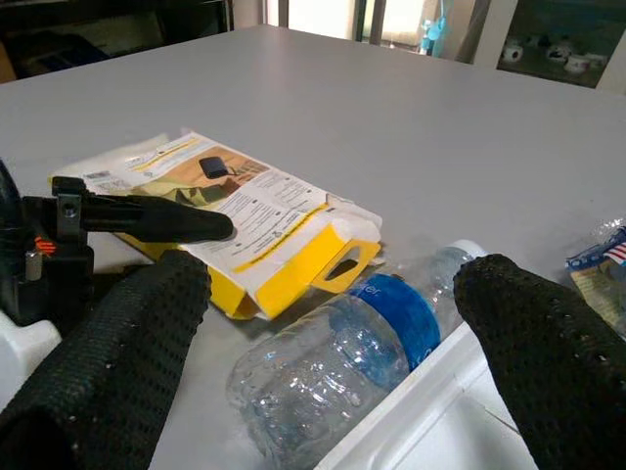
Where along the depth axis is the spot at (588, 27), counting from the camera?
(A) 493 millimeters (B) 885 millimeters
B
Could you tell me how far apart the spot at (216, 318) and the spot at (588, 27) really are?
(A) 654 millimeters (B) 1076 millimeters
B
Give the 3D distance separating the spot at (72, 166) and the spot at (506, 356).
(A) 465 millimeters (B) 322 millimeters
B
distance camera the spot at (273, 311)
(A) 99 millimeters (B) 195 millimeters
B
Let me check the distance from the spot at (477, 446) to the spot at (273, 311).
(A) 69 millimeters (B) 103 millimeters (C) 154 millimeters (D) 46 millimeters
B
